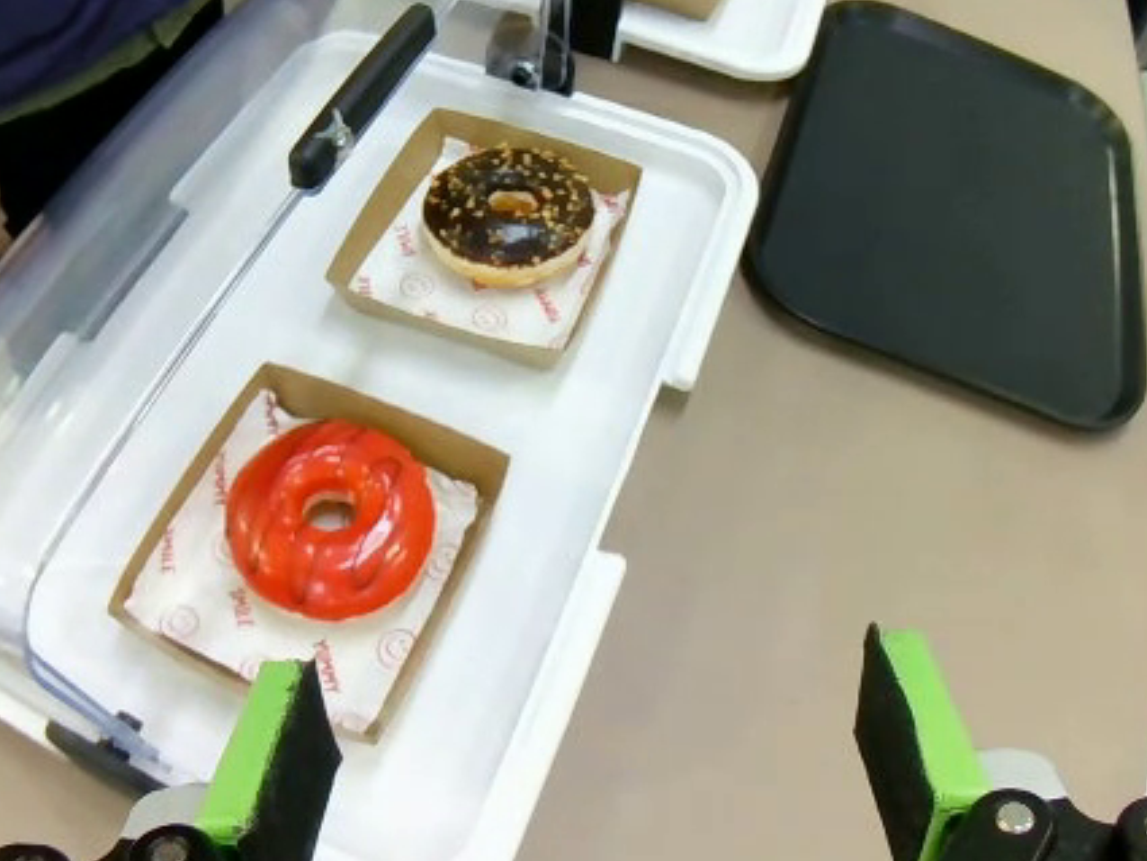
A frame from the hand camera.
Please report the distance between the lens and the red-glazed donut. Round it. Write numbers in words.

Thirty-nine centimetres

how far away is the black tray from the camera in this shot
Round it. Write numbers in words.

Fifty-nine centimetres

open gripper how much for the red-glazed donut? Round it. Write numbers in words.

Nine centimetres

